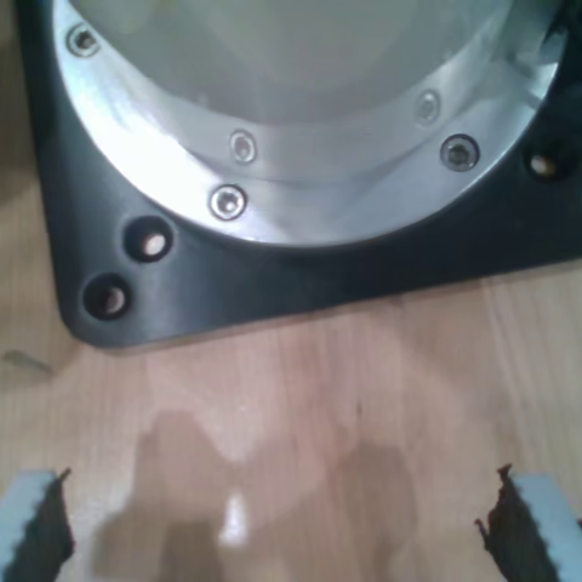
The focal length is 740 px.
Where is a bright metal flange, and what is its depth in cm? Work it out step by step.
Pixel: (308, 182)
Edges: (83, 123), (528, 123)
Apparent span = 528 - 83 = 445 px
Physical span ~ 10.2 cm
Depth = focal length * physical span / apparent span = 740 * 10.2 / 445 = 17.0 cm
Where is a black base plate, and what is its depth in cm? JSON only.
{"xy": [308, 279], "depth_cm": 17.6}
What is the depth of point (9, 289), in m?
0.187
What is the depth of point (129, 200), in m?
0.181
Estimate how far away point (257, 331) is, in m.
0.180
